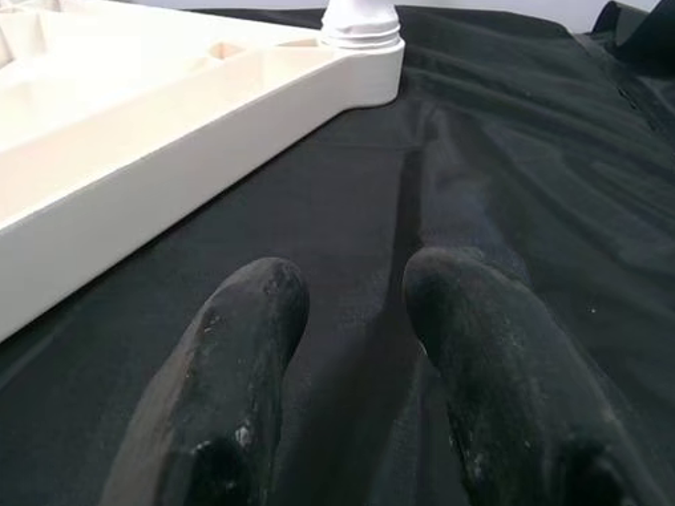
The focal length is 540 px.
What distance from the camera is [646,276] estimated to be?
201 mm

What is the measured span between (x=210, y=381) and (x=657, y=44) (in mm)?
405

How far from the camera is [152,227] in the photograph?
198 mm

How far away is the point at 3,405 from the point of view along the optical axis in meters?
0.144

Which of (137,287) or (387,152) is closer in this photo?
(137,287)

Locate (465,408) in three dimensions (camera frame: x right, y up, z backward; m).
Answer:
(0.017, -0.021, -0.075)

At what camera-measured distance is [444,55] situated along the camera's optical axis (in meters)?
0.392

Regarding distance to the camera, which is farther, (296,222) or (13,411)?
(296,222)

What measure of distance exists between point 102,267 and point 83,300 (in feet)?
0.043

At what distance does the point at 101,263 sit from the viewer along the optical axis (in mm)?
182

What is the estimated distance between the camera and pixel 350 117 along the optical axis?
308mm

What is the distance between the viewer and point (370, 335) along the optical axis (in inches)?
6.55

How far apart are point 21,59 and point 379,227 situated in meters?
0.342

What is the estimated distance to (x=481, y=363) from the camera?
71mm

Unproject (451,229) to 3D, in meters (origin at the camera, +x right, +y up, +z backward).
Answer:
(0.045, 0.010, -0.217)

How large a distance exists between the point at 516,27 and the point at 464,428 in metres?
0.445

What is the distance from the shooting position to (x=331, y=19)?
290 mm

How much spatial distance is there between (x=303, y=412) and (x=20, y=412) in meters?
0.077

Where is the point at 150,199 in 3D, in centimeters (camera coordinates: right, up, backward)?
(-6.8, 1.9, -19.1)

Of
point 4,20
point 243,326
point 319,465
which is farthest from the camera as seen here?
point 4,20

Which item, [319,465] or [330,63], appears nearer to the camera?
[319,465]

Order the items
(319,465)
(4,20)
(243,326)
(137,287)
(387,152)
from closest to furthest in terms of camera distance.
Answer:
(243,326), (319,465), (137,287), (387,152), (4,20)

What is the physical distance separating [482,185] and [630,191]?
2.68 inches
